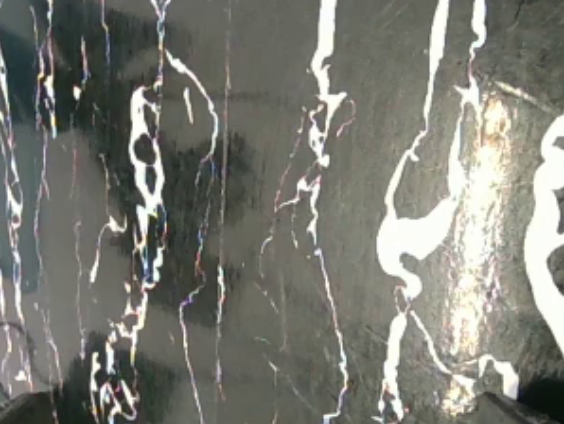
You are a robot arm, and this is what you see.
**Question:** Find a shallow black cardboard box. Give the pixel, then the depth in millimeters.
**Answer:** no shallow black cardboard box in view

**Question:** Camera-to-point at (364, 356) range? Measure in millimeters.
**Answer:** 181 mm

